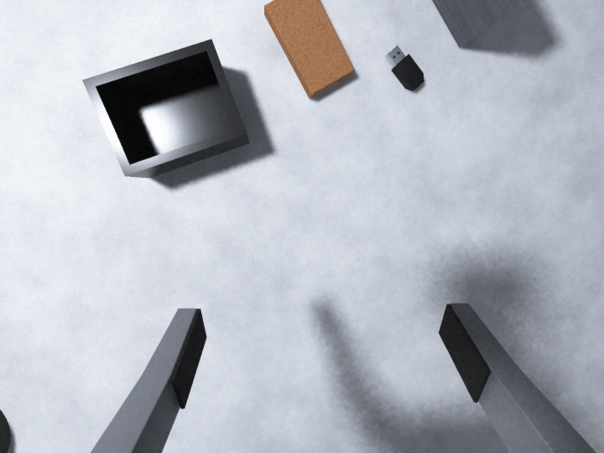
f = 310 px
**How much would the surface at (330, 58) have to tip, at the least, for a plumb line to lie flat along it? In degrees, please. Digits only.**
90

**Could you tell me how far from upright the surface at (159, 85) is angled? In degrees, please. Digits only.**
1

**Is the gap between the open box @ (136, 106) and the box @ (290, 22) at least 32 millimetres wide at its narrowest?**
yes

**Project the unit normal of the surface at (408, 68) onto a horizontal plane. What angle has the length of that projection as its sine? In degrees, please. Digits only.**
0

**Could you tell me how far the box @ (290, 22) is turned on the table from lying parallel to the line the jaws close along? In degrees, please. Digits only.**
61

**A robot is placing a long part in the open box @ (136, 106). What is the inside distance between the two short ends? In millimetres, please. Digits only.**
77

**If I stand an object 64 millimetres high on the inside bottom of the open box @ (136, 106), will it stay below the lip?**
no

